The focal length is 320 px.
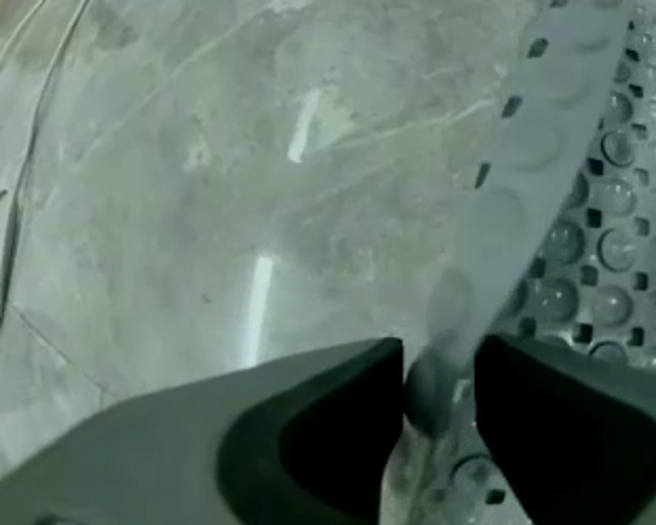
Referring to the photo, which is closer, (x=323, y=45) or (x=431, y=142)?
(x=431, y=142)

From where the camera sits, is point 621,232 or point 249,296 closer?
point 621,232

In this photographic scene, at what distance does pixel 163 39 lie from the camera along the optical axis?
0.238m

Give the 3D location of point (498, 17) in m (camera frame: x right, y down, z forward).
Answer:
(0.096, -0.149, 0.137)

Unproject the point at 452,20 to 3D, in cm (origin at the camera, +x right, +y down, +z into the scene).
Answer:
(6.8, -14.9, 14.8)

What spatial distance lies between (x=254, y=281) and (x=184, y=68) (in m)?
0.174

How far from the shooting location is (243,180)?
0.620 ft

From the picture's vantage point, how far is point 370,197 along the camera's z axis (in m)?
0.160

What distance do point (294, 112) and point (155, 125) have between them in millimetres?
117

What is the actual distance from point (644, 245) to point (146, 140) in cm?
31.8

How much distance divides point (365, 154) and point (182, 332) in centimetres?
14.9

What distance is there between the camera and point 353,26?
0.172m

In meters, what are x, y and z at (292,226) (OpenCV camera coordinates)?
(-0.019, -0.019, 0.175)

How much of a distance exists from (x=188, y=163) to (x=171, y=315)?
0.094 metres

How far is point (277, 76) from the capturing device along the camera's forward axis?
0.618ft

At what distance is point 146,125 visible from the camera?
22.7 centimetres

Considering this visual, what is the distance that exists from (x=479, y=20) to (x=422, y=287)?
0.166 m

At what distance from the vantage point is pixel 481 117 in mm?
140

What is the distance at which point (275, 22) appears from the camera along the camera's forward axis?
19.5cm

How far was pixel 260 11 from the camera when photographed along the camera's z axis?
20.2 centimetres

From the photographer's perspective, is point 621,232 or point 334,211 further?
point 334,211

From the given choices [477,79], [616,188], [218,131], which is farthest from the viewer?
[218,131]

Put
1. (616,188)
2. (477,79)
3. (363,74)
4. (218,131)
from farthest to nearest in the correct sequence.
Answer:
1. (218,131)
2. (363,74)
3. (477,79)
4. (616,188)
